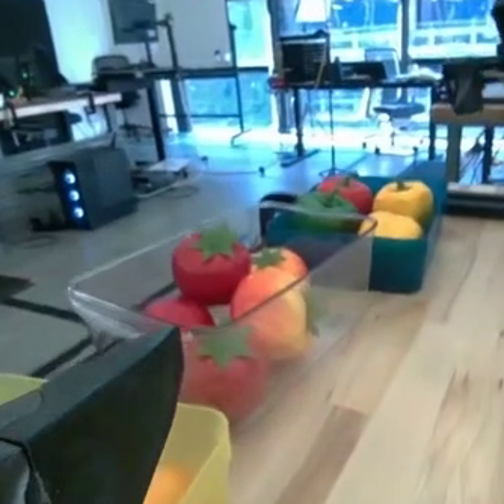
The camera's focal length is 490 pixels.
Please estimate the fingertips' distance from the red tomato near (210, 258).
12 inches

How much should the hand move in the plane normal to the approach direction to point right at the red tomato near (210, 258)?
left by 4 inches, down by 3 inches

